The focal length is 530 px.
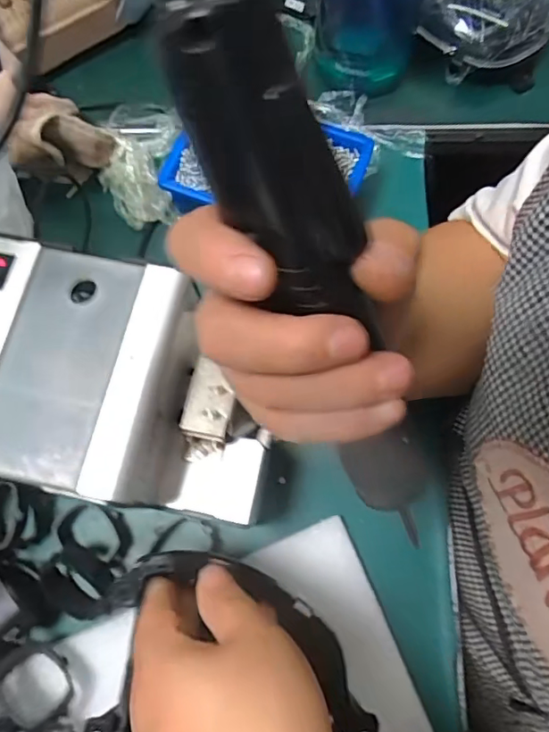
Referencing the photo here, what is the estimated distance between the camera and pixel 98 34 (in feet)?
1.552

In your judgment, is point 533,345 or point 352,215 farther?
point 533,345

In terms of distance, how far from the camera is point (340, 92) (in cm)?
46.7

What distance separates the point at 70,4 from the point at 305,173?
44.6cm

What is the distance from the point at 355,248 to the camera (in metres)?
0.159

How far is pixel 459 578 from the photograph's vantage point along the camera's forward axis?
38.7 centimetres

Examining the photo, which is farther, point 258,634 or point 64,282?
point 64,282

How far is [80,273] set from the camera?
0.931 ft

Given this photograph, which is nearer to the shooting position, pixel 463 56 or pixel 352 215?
pixel 352 215

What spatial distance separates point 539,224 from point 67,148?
13.50 inches

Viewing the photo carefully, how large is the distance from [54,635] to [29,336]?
221mm

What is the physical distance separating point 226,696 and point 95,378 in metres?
0.149

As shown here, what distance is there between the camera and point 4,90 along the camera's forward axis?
396mm

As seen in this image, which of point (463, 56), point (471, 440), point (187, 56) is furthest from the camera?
point (463, 56)

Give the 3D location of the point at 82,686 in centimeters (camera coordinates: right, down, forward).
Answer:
(-12.2, 20.2, 35.3)

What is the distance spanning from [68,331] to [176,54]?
17.4 centimetres

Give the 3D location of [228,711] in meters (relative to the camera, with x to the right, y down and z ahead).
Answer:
(-0.017, 0.125, 0.202)

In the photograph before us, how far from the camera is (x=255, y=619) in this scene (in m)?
0.245

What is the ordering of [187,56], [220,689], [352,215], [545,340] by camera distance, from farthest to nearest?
[545,340] → [220,689] → [352,215] → [187,56]

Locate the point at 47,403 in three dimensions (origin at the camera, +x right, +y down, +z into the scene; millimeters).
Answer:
(-111, 17, 264)

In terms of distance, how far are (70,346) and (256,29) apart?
188 millimetres

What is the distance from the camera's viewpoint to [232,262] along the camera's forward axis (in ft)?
0.493

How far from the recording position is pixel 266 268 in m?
0.148
